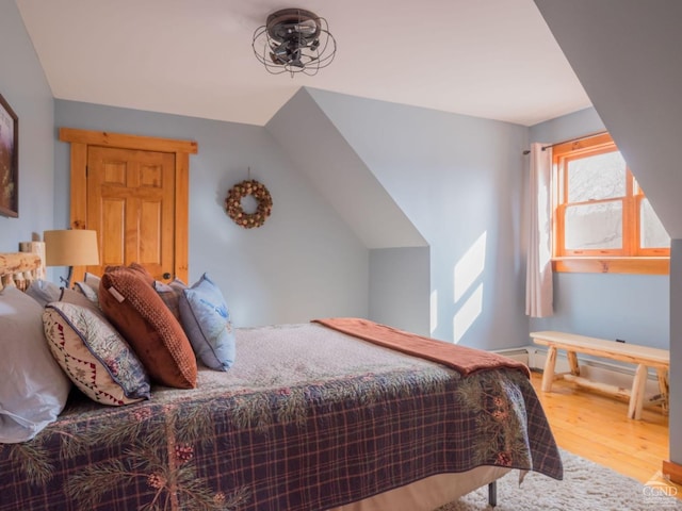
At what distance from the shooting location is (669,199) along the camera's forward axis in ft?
6.81

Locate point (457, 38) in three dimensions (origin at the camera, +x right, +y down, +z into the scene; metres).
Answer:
(0.68, -1.27, 2.56)

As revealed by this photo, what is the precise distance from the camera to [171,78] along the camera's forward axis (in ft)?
10.3

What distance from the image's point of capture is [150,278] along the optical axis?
2080 mm

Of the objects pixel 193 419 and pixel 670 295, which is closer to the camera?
pixel 193 419

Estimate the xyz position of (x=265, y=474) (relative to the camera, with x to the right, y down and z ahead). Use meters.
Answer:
(-0.23, 0.68, 1.36)

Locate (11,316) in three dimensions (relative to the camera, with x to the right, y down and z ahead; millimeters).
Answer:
(-923, 172, 1224)

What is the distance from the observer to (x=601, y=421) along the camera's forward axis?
297 cm

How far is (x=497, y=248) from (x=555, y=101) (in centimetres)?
138

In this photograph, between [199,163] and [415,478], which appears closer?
[415,478]

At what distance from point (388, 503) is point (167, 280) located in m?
2.95

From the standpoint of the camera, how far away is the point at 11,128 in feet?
6.84

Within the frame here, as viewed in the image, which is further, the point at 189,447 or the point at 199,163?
the point at 199,163

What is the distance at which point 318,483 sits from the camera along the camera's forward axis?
143 cm

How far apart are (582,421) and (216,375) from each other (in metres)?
2.56

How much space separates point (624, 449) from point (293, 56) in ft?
9.84

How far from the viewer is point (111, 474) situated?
118 centimetres

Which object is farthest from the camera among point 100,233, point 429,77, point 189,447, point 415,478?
point 100,233

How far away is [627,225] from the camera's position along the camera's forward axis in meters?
3.57

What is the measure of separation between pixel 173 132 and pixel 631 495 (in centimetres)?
408

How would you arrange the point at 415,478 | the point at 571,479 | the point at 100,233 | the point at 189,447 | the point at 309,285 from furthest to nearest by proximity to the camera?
the point at 309,285 → the point at 100,233 → the point at 571,479 → the point at 415,478 → the point at 189,447

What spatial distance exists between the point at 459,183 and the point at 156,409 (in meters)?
3.35

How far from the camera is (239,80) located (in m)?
3.19
